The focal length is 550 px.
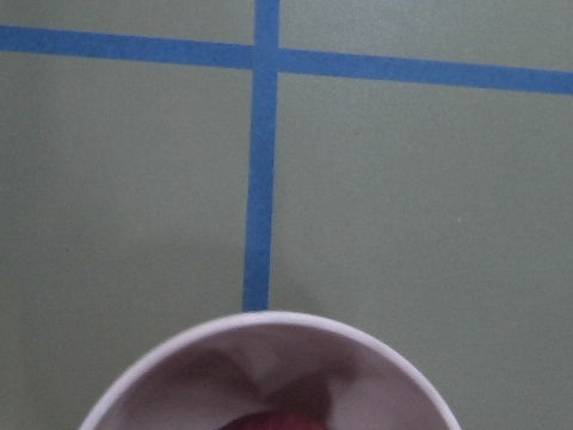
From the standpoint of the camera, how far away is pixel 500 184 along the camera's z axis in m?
0.232

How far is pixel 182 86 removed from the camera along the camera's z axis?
215mm

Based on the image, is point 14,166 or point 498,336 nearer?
point 14,166

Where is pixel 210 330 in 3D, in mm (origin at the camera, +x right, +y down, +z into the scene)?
(-24, 37, 174)

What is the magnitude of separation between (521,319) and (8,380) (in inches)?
7.74

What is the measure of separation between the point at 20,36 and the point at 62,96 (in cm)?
2.8

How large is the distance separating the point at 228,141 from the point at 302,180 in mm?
33

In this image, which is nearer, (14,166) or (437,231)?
(14,166)

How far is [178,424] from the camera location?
0.188 m

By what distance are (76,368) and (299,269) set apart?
9.0 cm

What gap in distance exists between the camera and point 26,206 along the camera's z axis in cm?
20.0

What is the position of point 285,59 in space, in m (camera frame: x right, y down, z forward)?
(0.000, -0.062, 0.224)

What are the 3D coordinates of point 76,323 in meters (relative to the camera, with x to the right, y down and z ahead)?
(-0.077, 0.040, 0.197)

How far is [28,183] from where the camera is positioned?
201mm

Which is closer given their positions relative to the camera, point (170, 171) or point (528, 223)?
point (170, 171)

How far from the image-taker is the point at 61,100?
0.207 m

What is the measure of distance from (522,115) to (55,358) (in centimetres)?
20.8

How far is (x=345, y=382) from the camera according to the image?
0.188 meters

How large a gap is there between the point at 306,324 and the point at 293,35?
117mm

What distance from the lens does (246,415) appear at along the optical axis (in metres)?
0.188

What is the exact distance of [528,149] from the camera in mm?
236
